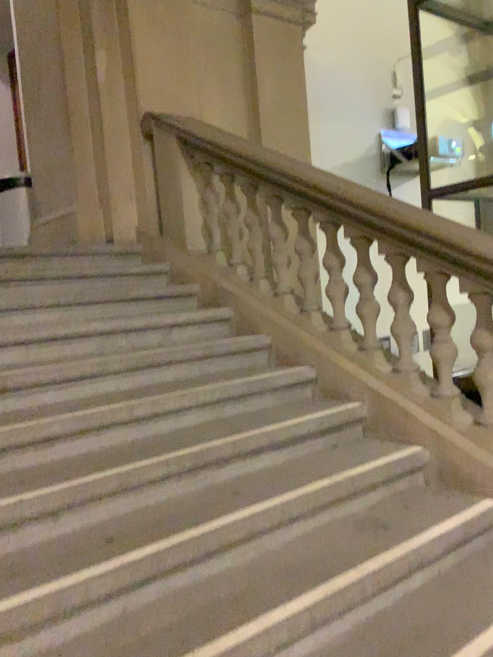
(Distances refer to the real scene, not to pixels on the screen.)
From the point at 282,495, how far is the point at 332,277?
135 centimetres

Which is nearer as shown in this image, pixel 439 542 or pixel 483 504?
pixel 439 542

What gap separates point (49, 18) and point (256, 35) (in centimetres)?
154

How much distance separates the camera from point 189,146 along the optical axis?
381cm

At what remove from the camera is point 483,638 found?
170 cm

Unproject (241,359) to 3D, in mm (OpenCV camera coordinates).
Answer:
(-23, 153, 3082)

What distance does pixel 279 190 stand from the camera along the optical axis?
131 inches

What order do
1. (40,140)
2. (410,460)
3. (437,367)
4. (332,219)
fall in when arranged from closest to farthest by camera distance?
(410,460) < (437,367) < (332,219) < (40,140)

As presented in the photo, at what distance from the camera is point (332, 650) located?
5.54 feet

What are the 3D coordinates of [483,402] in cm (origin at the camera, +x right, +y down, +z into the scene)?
(97, 30, 253)

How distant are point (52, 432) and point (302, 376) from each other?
4.00 feet

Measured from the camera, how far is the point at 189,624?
1.60 meters

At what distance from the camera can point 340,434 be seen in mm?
2681

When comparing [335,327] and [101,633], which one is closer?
[101,633]

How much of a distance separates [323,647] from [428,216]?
173 cm

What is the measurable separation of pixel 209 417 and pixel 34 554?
3.18 ft

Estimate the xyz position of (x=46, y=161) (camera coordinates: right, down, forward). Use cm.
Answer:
(-148, -124, 459)

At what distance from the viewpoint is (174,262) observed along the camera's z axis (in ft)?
12.9

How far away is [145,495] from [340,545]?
65 centimetres

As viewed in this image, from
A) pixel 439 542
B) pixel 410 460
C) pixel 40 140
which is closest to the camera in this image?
pixel 439 542

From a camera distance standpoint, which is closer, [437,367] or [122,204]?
[437,367]

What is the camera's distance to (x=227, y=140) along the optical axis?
11.7ft

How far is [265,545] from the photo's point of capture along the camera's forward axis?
2.03 meters
